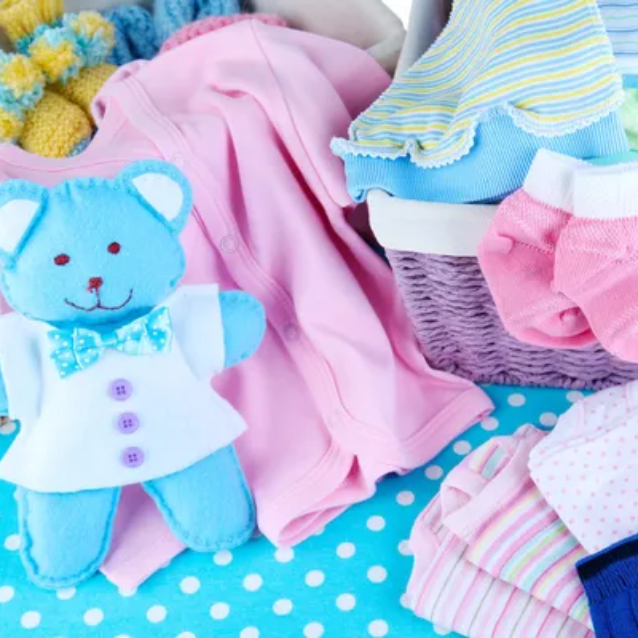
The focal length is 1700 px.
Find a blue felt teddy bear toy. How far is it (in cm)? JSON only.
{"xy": [109, 367], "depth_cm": 93.8}
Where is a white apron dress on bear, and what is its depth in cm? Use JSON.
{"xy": [115, 401], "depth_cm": 94.2}
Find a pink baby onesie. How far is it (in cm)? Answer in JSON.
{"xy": [278, 255], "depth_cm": 103.1}
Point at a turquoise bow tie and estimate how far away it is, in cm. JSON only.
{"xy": [118, 340], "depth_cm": 93.1}
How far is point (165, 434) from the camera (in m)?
0.951
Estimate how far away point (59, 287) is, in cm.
90.8
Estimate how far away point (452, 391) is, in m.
1.042
